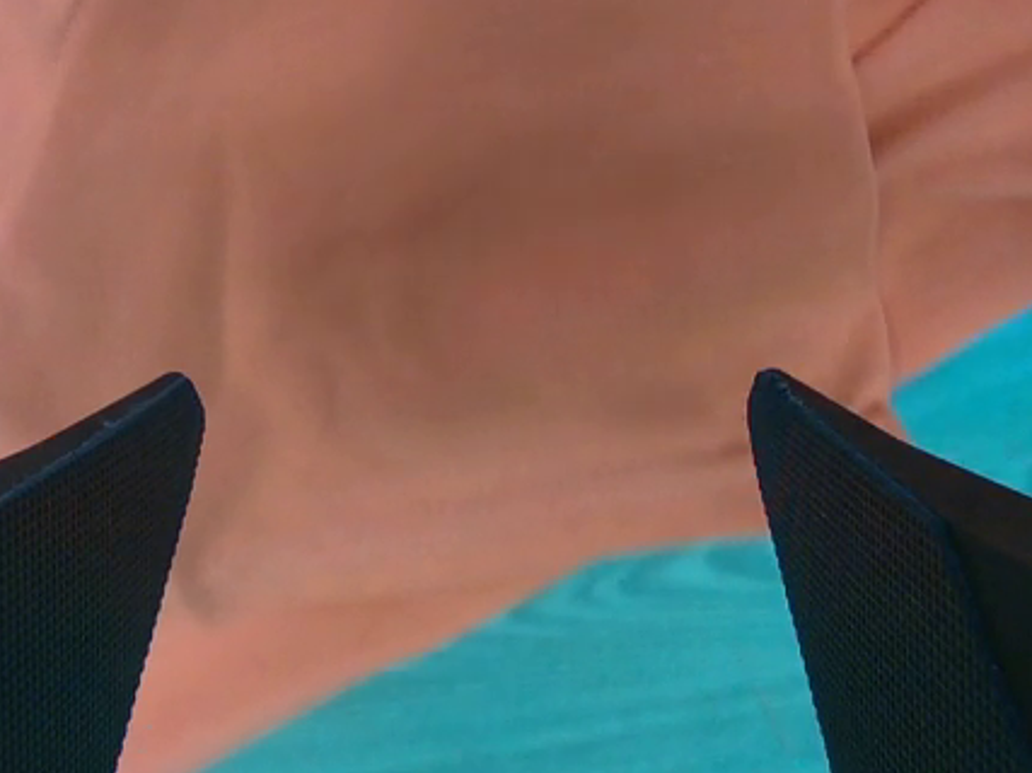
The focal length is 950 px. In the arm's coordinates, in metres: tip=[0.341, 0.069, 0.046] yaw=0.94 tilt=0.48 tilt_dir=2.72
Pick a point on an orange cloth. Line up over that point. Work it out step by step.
Orange cloth: pixel (465, 73)
Spot straight below the gripper: (495, 296)
Gap right in the image ≈ -0.004 m
Gap up in the image ≈ 0.043 m
Image right, in the arm's axes = (cos(yaw), sin(yaw)) = (cos(0.94), sin(0.94)) = (0.590, 0.808)
Image up, in the arm's axes = (-sin(yaw), cos(yaw)) = (-0.808, 0.590)
Move = gap right × image right + gap up × image up = -0.004 × (0.590, 0.808) + 0.043 × (-0.808, 0.590) = (-0.037, 0.022) m
Goal = tip + move = (0.341, 0.069) + (-0.037, 0.022) = (0.304, 0.091) m
Distance to move = √((-0.037)² + 0.022²) = 0.043 m
Already lined up (within 0.02 m)? 0.043 ≥ 0.02, so no
